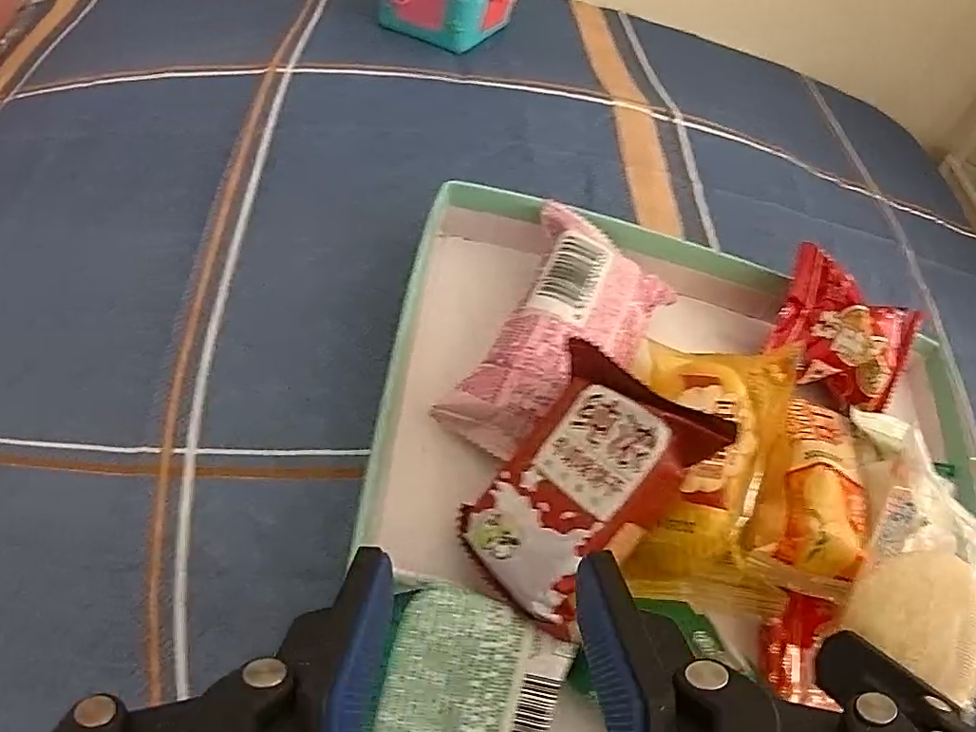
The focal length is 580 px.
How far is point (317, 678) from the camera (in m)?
0.07
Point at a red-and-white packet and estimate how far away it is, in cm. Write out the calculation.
Location: (602, 463)
Edge pixels: (514, 602), (651, 391)
Apparent size = √((651 − 514)² + (602 − 391)²) = 252 px
Actual size ≈ 7.2 cm
Depth = focal length × actual size / apparent size = 580 × 7.2 / 252 = 16.6 cm
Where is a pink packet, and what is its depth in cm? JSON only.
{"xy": [591, 292], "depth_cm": 20.5}
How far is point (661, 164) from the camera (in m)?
0.31
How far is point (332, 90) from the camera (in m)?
0.28
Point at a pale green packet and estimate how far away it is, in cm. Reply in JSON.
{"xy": [470, 686], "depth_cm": 15.1}
